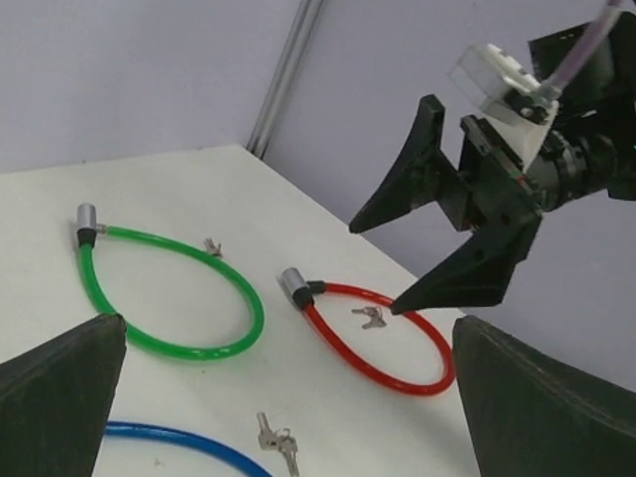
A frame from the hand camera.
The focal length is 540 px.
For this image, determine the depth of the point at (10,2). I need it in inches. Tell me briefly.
It's 21.9in away.
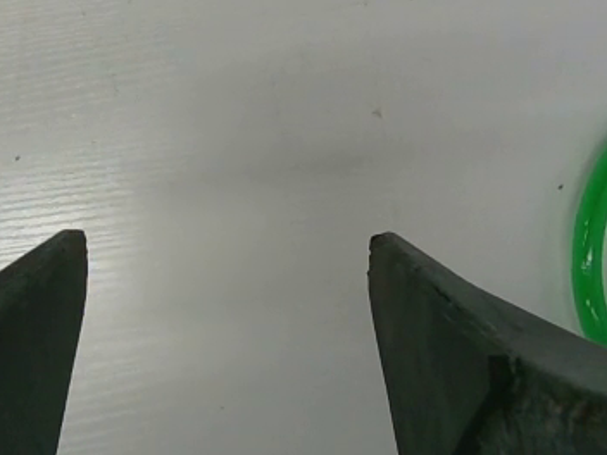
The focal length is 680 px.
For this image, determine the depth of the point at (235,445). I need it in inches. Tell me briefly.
It's 12.4in away.
